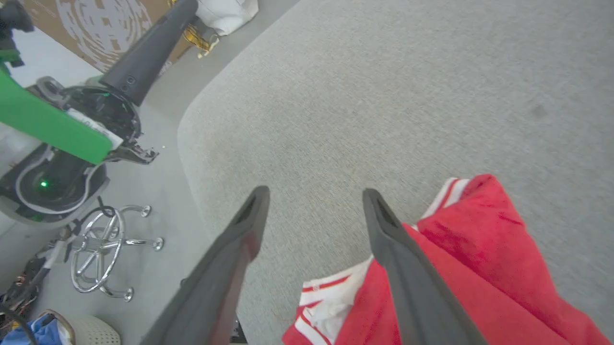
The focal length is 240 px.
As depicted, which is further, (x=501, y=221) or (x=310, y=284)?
(x=310, y=284)

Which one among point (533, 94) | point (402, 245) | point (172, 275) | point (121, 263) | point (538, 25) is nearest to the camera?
point (402, 245)

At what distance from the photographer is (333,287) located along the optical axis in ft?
0.584

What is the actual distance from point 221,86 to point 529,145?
0.367 meters

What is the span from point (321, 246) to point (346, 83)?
6.50 inches

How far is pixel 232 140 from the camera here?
295mm

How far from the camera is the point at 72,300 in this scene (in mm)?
1055

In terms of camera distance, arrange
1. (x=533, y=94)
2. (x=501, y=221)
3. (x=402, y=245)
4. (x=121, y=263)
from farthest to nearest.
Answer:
(x=121, y=263), (x=533, y=94), (x=501, y=221), (x=402, y=245)

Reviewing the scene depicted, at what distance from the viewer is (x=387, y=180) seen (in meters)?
0.190

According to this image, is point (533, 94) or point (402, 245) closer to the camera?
point (402, 245)

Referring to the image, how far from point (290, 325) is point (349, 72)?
0.802ft

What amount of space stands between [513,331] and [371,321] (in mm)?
79

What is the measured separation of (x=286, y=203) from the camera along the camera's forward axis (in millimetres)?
226

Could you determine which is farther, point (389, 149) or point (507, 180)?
point (389, 149)

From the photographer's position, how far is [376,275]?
0.166 metres

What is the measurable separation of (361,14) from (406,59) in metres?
0.104

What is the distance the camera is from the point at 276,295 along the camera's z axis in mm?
200

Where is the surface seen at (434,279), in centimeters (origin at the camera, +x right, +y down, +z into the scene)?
(3.6, 3.0, 6.5)

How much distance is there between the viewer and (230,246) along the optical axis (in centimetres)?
7.3

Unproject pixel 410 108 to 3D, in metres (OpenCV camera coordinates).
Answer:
(0.091, -0.055, 0.206)

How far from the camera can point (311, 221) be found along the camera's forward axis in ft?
0.680

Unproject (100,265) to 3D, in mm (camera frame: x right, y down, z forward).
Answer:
(-825, 382, 914)

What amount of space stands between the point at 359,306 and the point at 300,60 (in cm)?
27.3
